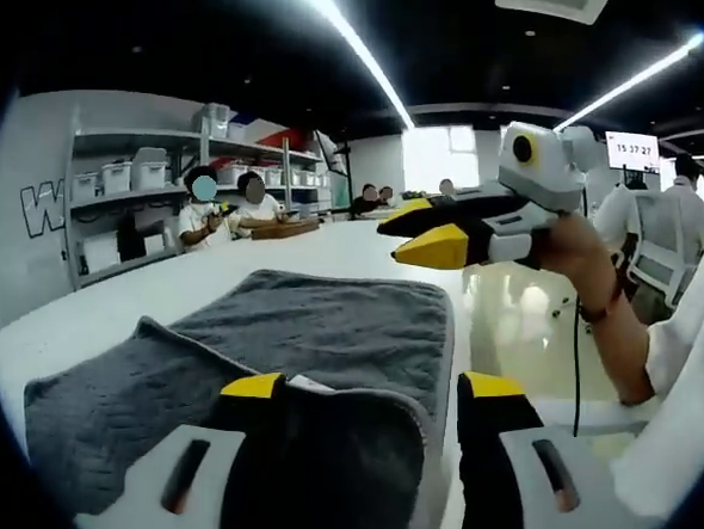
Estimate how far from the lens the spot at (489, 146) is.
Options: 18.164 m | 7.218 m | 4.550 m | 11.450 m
4.550 m

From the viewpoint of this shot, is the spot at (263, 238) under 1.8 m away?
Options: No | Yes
Yes

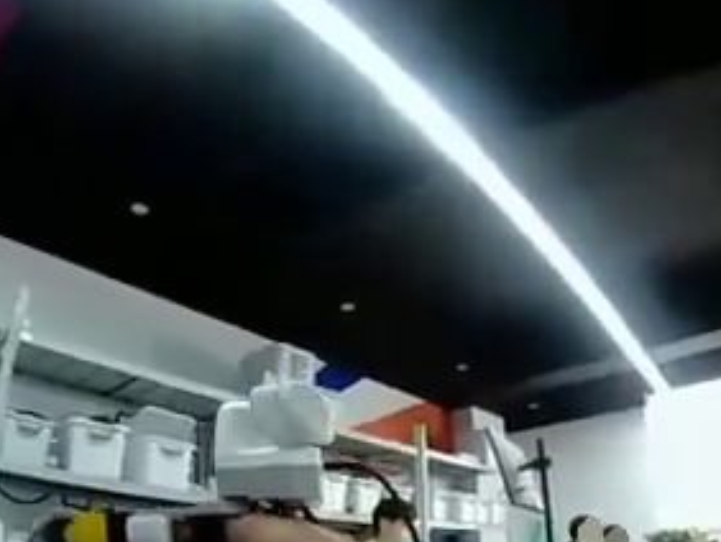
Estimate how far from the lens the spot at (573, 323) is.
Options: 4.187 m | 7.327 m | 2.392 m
4.187 m

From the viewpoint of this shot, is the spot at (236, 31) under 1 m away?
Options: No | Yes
No

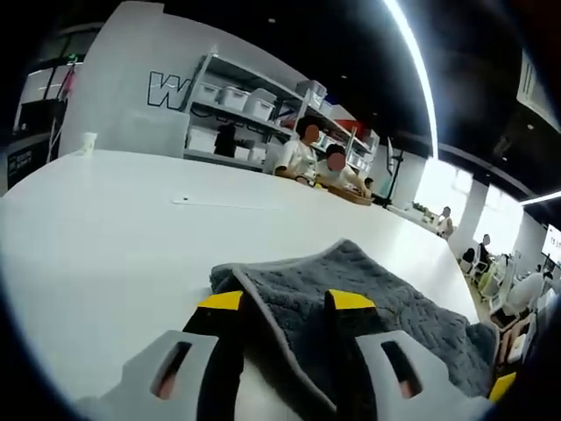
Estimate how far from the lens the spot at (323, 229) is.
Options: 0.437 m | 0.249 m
0.437 m

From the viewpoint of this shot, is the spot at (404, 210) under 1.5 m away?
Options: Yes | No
No

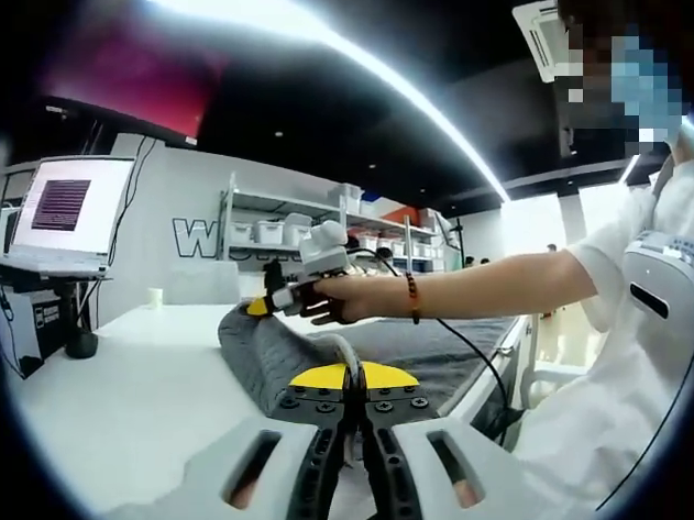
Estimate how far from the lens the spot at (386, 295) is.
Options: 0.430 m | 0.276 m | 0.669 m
0.276 m

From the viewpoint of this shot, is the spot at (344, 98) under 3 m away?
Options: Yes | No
Yes

